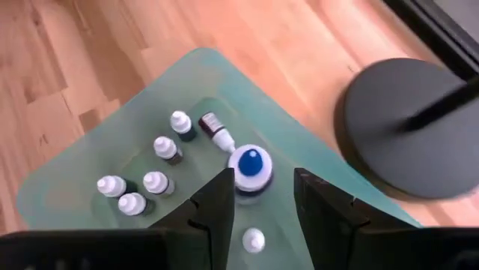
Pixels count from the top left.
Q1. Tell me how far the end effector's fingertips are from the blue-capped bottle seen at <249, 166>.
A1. ~1.4 inches

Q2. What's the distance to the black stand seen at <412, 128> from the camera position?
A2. ~9.2 inches

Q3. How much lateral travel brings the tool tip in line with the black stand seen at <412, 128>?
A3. right: 6.0 inches

